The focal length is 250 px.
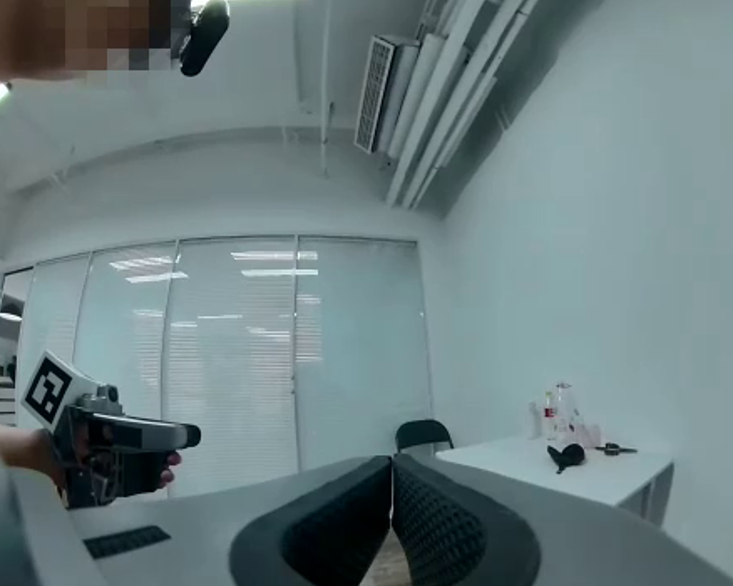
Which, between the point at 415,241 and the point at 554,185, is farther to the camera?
the point at 415,241

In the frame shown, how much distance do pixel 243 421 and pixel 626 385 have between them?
2.33 m

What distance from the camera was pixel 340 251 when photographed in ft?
7.59

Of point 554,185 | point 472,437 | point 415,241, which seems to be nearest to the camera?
point 554,185

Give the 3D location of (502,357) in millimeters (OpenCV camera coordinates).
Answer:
(888, 405, 1467)

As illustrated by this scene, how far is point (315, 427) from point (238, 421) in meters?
0.61

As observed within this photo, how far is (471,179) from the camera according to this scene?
2.00 m

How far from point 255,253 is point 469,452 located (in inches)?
86.74

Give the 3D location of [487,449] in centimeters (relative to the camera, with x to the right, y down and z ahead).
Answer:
(58.5, 75.4, 99.8)

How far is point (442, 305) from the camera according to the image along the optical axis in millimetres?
2221

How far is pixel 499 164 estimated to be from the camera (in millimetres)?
1593

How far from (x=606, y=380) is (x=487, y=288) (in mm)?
1048

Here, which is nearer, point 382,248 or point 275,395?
point 275,395

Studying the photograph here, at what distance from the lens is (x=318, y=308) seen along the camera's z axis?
2.11 meters

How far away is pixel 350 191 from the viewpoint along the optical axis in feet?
8.30

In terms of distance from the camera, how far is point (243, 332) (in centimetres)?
195.9

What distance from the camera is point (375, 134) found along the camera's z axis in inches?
74.75

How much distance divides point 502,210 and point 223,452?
2.71 meters

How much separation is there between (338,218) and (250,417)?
6.190 ft

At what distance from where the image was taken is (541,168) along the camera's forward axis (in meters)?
1.20

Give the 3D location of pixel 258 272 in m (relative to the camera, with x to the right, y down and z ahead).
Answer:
(-0.929, -0.193, 2.146)

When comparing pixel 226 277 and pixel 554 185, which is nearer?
pixel 554 185

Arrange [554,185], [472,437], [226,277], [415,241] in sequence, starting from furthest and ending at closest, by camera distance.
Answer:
[415,241], [226,277], [472,437], [554,185]
